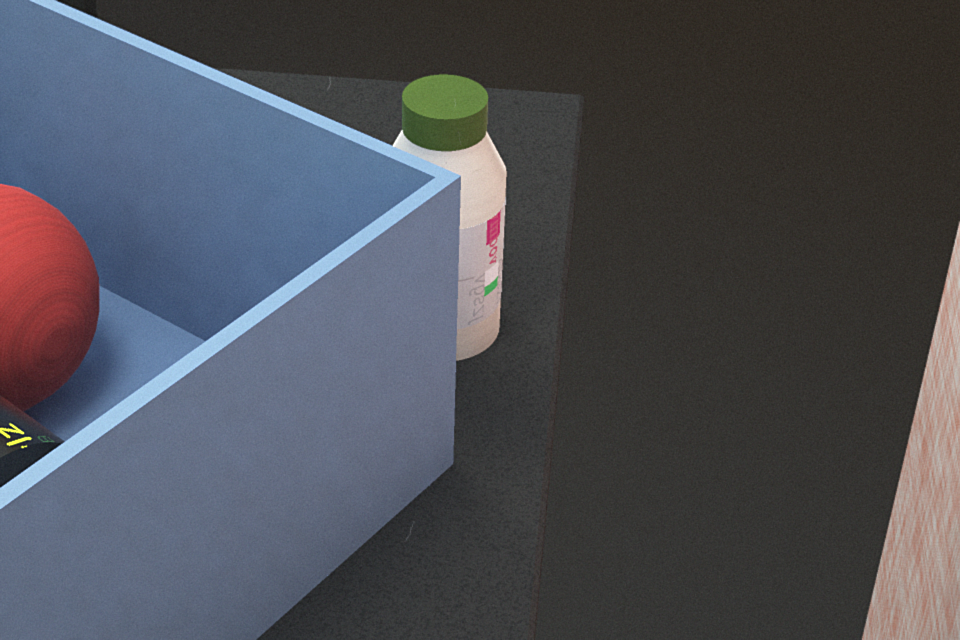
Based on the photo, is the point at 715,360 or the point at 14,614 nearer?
the point at 14,614

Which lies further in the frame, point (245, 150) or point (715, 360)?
point (715, 360)

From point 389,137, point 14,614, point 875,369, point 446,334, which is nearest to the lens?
point 14,614

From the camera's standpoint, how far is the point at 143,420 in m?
0.472

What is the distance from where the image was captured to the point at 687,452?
5.545 ft

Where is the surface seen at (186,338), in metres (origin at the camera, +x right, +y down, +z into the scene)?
(-0.110, 0.007, 0.678)

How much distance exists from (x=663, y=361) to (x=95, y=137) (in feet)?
3.902

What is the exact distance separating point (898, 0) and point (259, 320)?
6.731 feet

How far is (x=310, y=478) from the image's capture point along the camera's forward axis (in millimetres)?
554

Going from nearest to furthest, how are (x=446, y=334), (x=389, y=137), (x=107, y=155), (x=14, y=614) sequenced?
(x=14, y=614), (x=446, y=334), (x=107, y=155), (x=389, y=137)

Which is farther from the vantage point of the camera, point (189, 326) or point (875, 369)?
point (875, 369)

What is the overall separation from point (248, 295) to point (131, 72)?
88 mm

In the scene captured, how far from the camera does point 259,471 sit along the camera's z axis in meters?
0.529

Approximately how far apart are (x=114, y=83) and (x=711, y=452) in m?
1.132

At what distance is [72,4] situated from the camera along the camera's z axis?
199.8 cm

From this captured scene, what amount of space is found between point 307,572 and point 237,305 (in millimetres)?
120

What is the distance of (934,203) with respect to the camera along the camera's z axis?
2.030m

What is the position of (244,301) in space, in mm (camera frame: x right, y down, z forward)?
(-84, -7, 649)

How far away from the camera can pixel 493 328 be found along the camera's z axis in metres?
0.681

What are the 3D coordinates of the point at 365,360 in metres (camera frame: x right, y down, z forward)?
(-0.035, 0.012, 0.554)

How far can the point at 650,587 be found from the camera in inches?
61.13

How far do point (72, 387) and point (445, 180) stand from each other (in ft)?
0.593

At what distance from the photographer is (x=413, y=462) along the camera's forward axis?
0.607 meters
